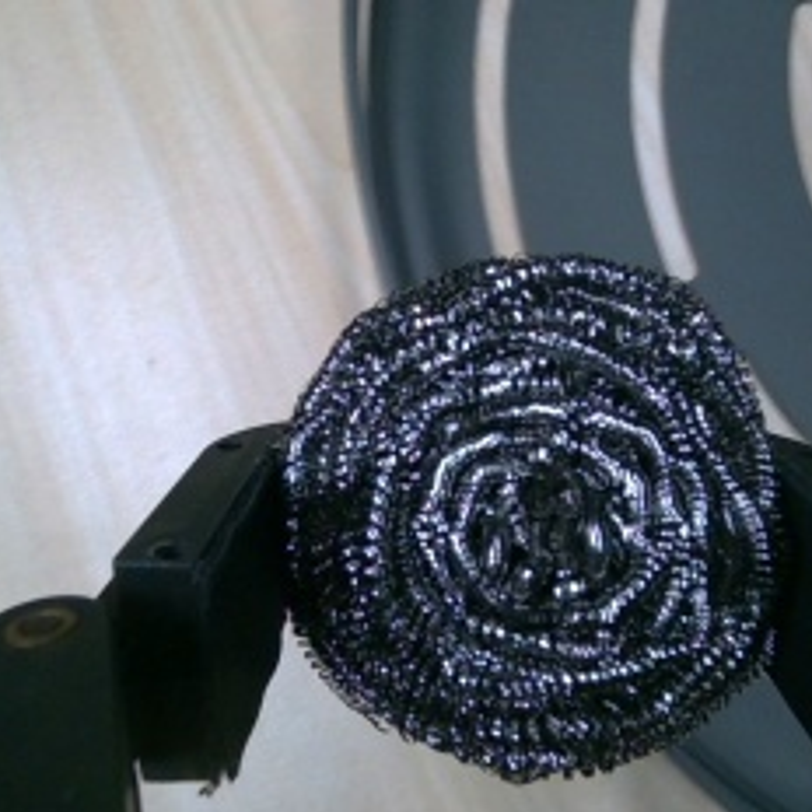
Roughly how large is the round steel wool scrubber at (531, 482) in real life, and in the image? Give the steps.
True size ≈ 4.6 cm
Edges: (519, 259), (547, 776)
Apparent size = sqrt((547 - 519)^2 + (776 - 259)^2) = 518 px
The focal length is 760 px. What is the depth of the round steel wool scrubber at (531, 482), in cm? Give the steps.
Distance = focal length * true size / apparent size = 760 * 4.6 / 518 = 6.7 cm
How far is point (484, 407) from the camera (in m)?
0.067
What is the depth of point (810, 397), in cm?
18.5
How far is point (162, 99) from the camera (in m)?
0.202
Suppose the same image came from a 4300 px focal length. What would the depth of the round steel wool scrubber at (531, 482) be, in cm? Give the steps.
Distance = focal length * true size / apparent size = 4300 * 4.6 / 518 = 38.2 cm
